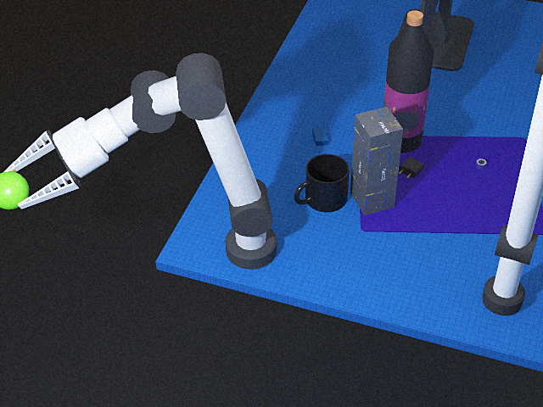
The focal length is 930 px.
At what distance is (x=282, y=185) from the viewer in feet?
6.183

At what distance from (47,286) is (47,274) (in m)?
0.048

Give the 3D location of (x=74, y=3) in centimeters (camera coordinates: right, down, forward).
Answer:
(-81.9, -83.0, 384.3)

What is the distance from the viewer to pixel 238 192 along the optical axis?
1605mm

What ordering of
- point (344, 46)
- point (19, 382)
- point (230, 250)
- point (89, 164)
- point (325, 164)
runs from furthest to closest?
point (19, 382) > point (344, 46) > point (325, 164) > point (230, 250) > point (89, 164)

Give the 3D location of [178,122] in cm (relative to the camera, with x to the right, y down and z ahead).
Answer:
(-33.0, -28.8, 329.1)

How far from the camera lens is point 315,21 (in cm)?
229.8

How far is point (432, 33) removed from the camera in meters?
2.238

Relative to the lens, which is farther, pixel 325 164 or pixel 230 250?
pixel 325 164

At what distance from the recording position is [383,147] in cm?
170.3

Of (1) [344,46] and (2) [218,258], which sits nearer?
(2) [218,258]

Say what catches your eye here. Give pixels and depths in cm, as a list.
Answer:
- mug (325, 192): 178.9 cm
- box (376, 160): 172.0 cm

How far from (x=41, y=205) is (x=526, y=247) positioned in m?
1.883

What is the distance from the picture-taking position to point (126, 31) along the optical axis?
3694 mm

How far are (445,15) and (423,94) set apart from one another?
1.240ft

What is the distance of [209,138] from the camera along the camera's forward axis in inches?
59.60

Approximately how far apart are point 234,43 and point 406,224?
1988 mm

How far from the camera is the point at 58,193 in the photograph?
1548 millimetres
